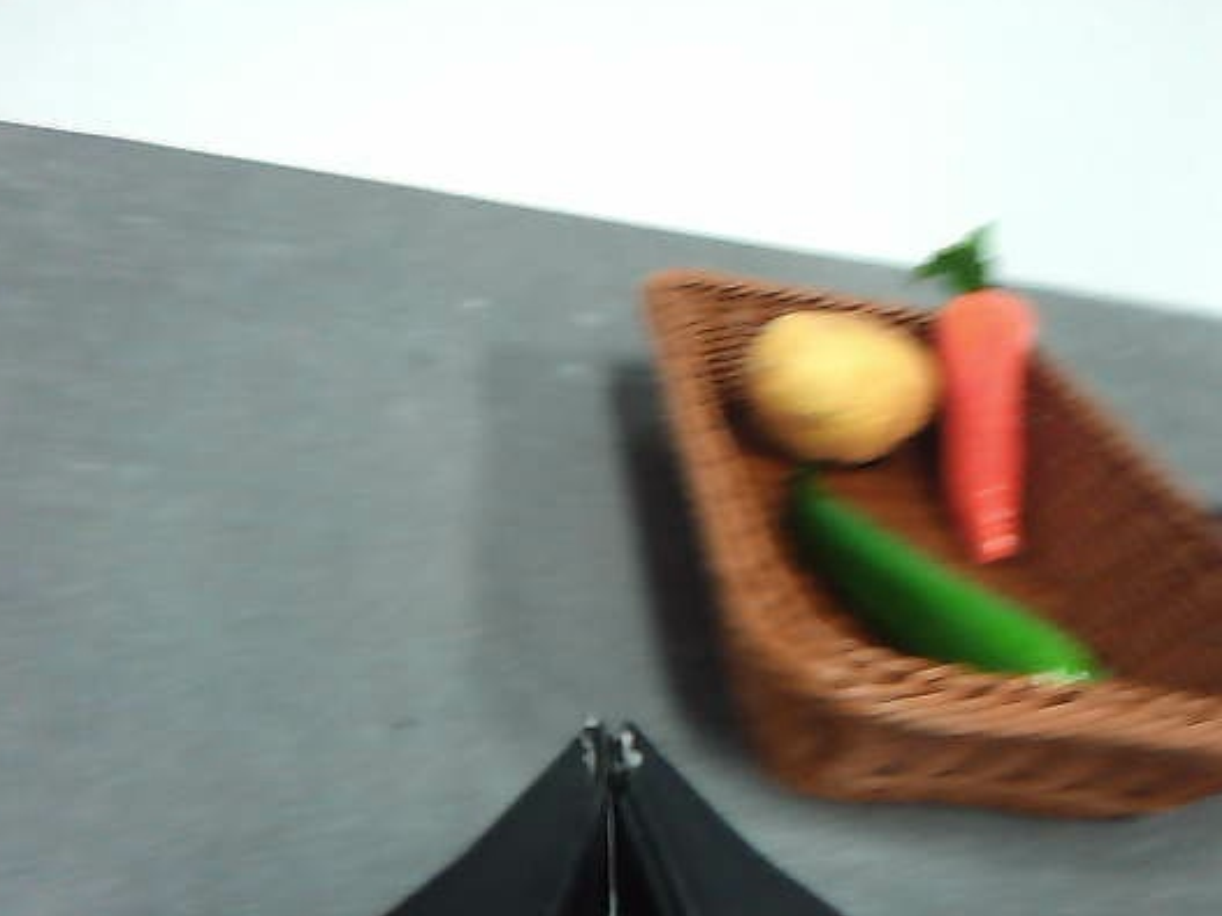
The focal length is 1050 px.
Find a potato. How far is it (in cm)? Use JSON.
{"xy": [842, 383], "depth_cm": 41.8}
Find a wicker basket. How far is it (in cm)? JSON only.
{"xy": [942, 731], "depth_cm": 25.5}
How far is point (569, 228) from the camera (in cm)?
69.6
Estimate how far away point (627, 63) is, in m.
0.669
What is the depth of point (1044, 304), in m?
0.773
